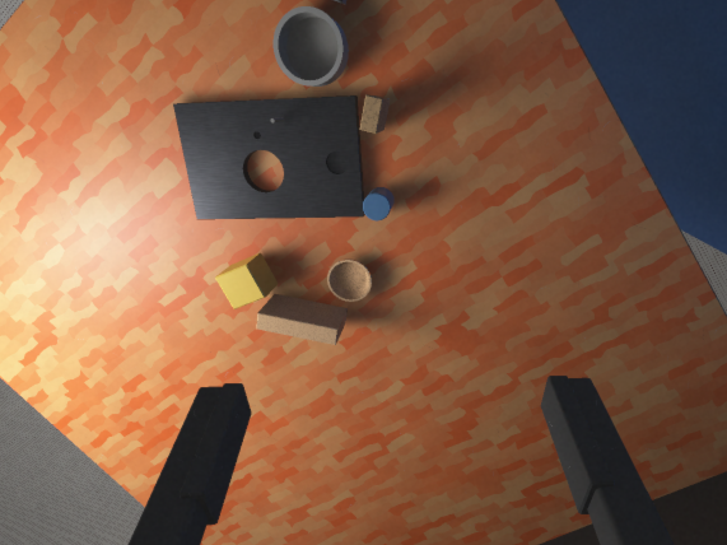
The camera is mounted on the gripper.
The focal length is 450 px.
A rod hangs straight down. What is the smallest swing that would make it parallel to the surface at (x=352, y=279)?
90 degrees.

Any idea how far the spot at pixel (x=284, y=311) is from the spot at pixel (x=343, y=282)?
7.7 centimetres.

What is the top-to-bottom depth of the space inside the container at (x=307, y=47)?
2.5 centimetres.

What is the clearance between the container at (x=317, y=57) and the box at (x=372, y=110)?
4.0 centimetres.

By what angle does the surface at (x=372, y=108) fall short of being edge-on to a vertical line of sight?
89 degrees.

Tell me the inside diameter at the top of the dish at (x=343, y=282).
4.8 centimetres.

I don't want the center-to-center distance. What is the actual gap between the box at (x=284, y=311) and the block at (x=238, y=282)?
1.0 centimetres.

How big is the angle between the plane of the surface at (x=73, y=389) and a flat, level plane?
0 degrees.

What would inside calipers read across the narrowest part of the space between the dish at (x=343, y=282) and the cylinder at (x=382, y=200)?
5.9 centimetres.

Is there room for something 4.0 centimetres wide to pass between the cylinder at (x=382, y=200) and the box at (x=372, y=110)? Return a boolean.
True

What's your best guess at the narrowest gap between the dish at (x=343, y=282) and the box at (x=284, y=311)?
1.8 centimetres.

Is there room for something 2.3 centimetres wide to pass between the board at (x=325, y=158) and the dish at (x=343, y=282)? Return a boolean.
True

